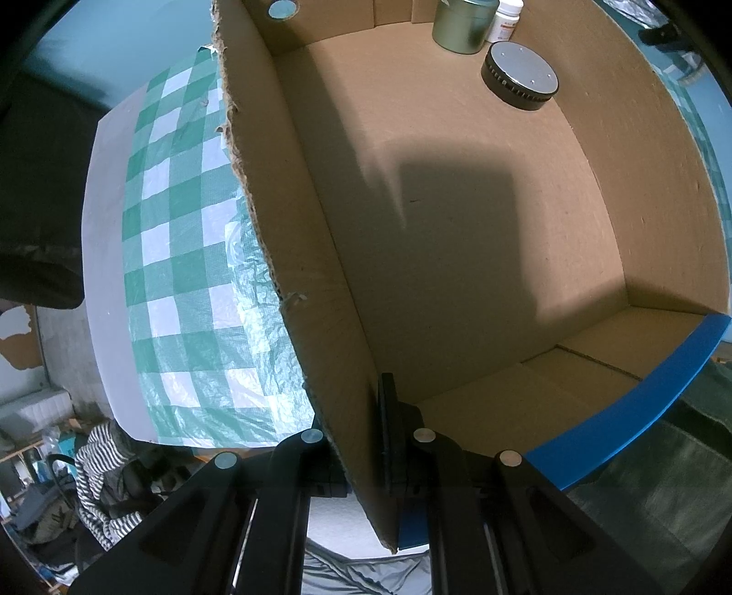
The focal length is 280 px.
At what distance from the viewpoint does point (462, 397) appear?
0.454 ft

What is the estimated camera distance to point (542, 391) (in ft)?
0.37

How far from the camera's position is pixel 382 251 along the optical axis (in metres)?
0.15

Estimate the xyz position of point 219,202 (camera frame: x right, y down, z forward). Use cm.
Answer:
(-10.7, -7.8, 17.9)

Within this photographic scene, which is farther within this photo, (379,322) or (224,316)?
(224,316)

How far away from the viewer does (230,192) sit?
17.8cm

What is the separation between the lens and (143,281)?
0.19 meters

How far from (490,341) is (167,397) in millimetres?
254

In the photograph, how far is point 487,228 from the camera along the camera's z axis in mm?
145

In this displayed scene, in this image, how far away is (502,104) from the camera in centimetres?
13.5

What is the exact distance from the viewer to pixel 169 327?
7.37 inches

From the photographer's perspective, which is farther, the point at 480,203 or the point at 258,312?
the point at 258,312

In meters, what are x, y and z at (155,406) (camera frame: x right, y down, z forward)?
(-0.190, 0.090, 0.192)

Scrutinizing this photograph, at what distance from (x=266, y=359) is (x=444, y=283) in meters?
0.13

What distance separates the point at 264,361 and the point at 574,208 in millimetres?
240

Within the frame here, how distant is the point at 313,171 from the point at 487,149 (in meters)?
0.11

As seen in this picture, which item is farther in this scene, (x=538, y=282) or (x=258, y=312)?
(x=258, y=312)

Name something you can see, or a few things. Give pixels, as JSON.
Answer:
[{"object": "black round puck", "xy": [520, 81]}, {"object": "green tin", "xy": [462, 23]}, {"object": "white bottle", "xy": [505, 18]}, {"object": "cardboard box", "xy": [293, 256]}]
